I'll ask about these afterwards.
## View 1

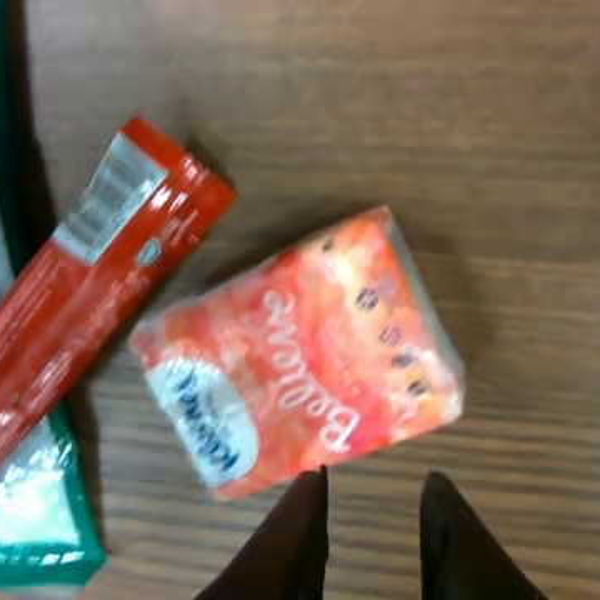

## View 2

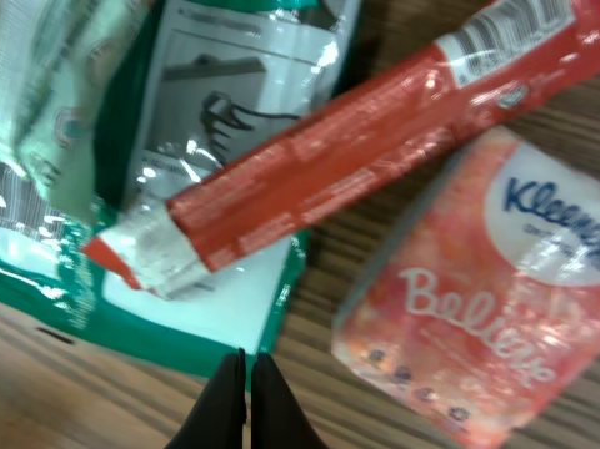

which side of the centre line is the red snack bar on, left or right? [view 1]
left
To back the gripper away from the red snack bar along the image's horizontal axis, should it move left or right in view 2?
left
